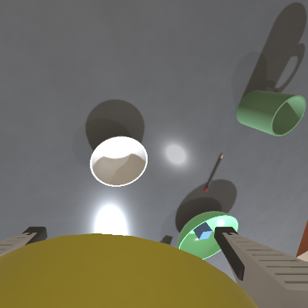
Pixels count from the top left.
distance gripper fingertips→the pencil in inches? about 14.1 inches
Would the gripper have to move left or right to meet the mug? right
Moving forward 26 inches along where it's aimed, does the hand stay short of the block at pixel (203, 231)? no
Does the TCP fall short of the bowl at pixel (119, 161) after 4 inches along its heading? yes
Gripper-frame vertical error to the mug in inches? up by 3.3 inches
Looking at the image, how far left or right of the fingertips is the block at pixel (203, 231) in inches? right by 6.8 inches
